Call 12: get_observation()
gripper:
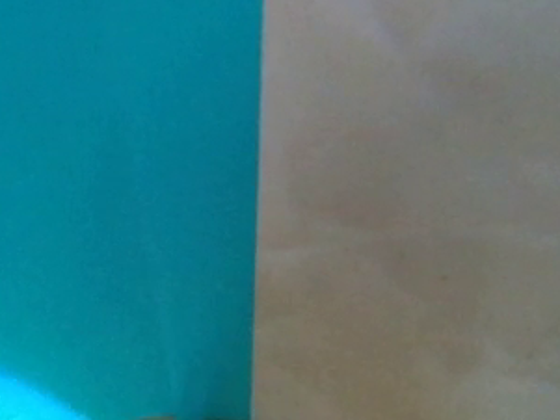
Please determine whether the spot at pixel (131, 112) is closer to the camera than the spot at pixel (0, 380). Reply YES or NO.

YES

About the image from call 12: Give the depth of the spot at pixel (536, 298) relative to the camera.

2.6 inches

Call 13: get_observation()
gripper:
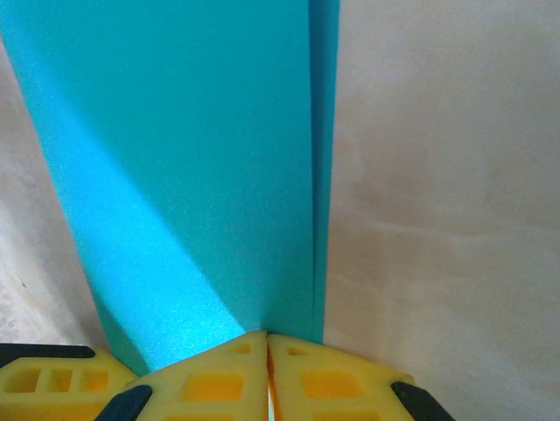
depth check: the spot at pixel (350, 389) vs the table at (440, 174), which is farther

the spot at pixel (350, 389)

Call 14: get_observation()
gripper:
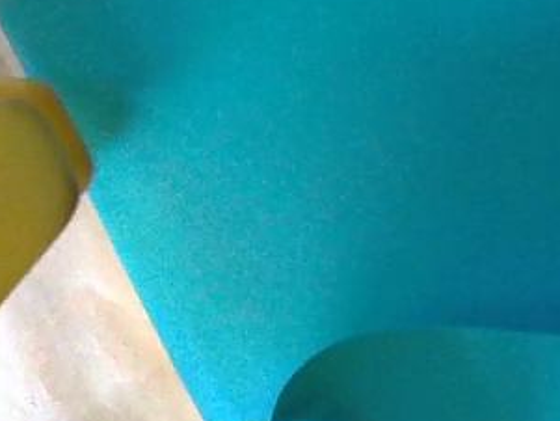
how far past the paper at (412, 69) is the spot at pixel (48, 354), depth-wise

4.7 inches

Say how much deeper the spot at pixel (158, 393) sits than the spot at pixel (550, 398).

3.0 inches

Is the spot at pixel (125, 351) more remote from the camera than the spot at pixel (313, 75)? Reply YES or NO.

YES

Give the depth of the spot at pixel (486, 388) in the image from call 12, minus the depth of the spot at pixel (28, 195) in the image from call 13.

-2.7 inches

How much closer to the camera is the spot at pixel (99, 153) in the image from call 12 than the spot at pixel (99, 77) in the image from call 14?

0.8 inches

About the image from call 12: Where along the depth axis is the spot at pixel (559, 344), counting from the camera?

2.6 inches

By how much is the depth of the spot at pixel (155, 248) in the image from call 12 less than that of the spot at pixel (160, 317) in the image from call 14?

1.7 inches

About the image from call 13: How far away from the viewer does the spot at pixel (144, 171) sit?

3.5 inches

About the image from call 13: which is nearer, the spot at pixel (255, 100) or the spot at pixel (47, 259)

the spot at pixel (255, 100)

